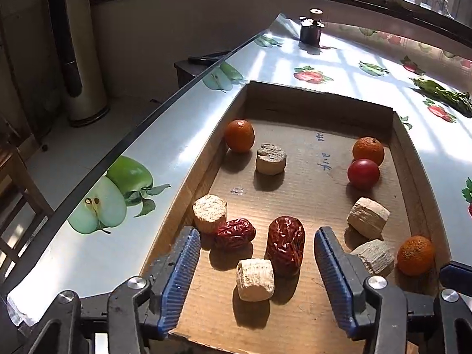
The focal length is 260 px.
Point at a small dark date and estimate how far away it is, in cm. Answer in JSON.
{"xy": [285, 248], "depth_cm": 16.2}
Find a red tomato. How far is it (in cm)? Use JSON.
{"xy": [362, 172], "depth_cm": 22.3}
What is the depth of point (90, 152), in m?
1.367
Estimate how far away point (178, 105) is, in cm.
29.2
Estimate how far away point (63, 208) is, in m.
0.181
